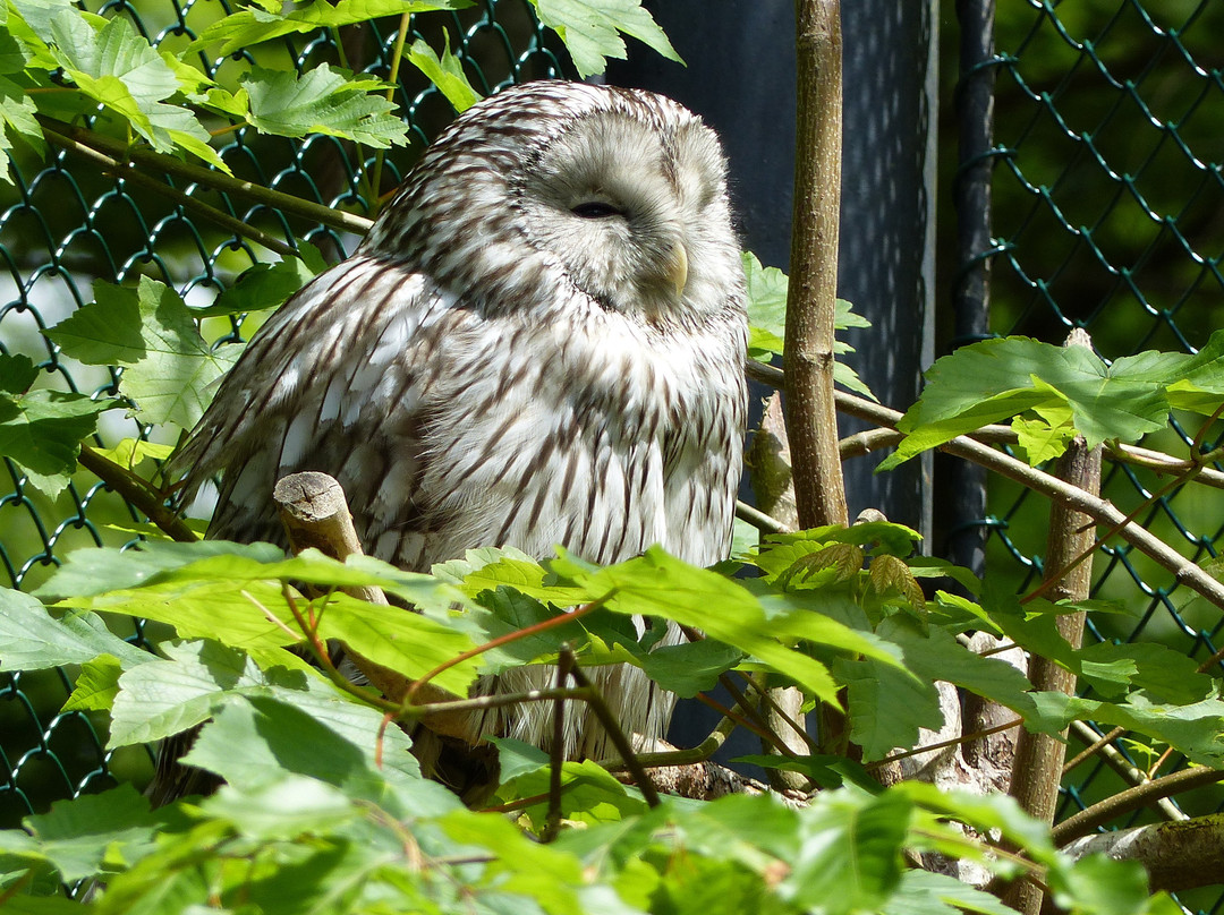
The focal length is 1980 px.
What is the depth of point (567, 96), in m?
1.150
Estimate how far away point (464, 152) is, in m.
1.149
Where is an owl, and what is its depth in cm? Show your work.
Pixel: (517, 365)
Endpoints: (389, 609), (683, 110)
Apparent span = sqrt((683 - 389)^2 + (609 - 110)^2) = 579 px
True span: about 32.4 cm
Distance from the camera = focal length * true span / apparent span = 1980 * 32.4 / 579 = 110.8 cm
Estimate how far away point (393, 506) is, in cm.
105.0
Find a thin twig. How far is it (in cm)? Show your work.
Pixel: (210, 179)
Endpoints: (39, 120), (368, 230)
Apparent span = sqrt((368 - 39)^2 + (230 - 120)^2) = 347 px
True span: about 20.1 cm
Distance from the camera = focal length * true span / apparent span = 1980 * 20.1 / 347 = 114.7 cm
